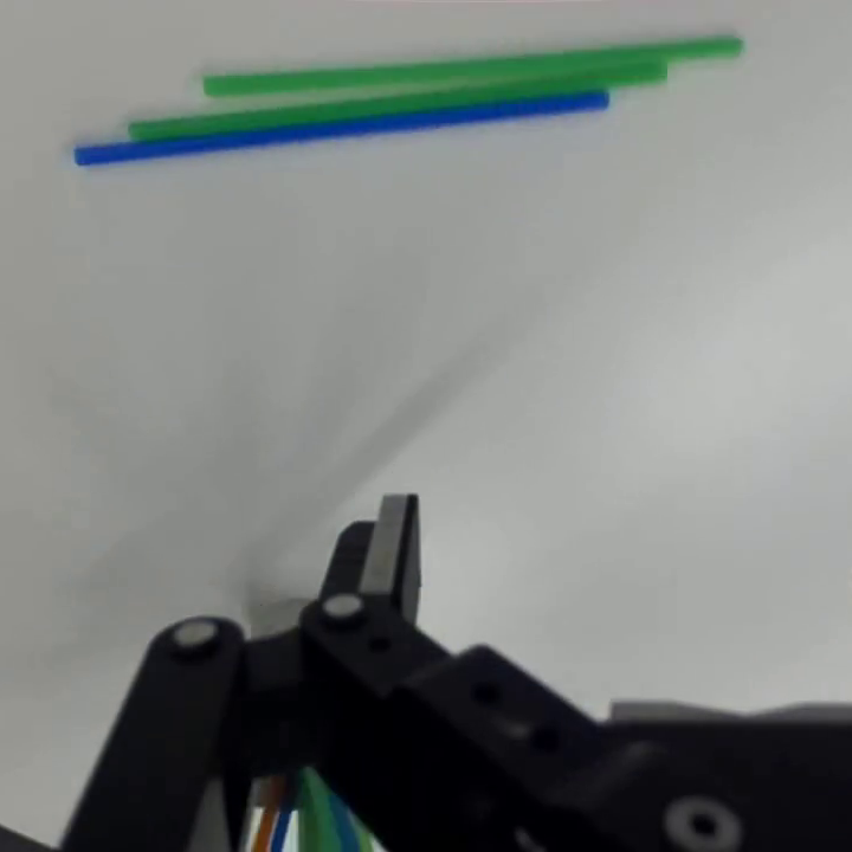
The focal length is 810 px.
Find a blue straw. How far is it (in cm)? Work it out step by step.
Pixel: (116, 152)
Edges: (75, 156), (608, 100)
Size in the image = sqrt((608 - 75)**2 + (156 - 100)**2) = 536 px
Real size ~ 25.1 cm
Distance from the camera = focal length * real size / size in the image = 810 * 25.1 / 536 = 37.9 cm
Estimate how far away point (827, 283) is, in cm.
46.8
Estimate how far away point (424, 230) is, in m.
0.415
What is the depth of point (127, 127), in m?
0.369
